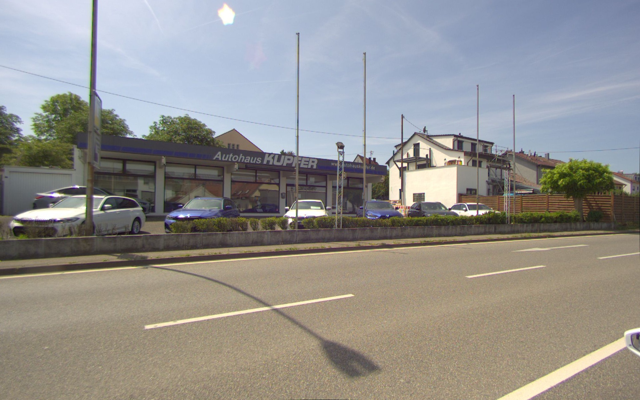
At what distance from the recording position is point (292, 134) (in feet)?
38.9

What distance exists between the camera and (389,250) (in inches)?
389

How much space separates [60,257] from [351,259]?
6.66 meters

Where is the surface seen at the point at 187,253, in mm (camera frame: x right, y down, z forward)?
(-3293, 1204, 7998)

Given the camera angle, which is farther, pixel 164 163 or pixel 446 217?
pixel 164 163

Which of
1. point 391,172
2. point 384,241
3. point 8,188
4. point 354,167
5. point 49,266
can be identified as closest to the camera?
point 49,266

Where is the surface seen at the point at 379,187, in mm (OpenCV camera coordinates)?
(8192, -2115, 46866)

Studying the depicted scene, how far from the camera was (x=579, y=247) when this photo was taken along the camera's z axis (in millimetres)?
11219

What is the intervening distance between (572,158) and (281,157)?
19.0 meters

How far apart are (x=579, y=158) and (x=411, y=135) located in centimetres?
2200

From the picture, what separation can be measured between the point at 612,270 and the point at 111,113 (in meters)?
46.2

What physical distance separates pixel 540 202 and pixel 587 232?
8379mm

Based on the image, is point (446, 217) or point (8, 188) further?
point (8, 188)

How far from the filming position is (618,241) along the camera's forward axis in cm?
1338

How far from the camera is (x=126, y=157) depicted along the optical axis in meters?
18.7

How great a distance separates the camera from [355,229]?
12214 millimetres

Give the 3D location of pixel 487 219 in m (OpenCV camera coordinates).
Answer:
(8.22, 0.84, 16.36)

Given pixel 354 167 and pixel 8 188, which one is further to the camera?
pixel 354 167

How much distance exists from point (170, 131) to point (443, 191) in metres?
31.3

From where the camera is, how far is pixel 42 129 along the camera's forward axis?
47261mm

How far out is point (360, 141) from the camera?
13151mm

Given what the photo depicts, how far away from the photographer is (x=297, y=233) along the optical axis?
11.0 metres

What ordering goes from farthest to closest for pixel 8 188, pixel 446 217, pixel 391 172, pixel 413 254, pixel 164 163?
1. pixel 391 172
2. pixel 164 163
3. pixel 8 188
4. pixel 446 217
5. pixel 413 254
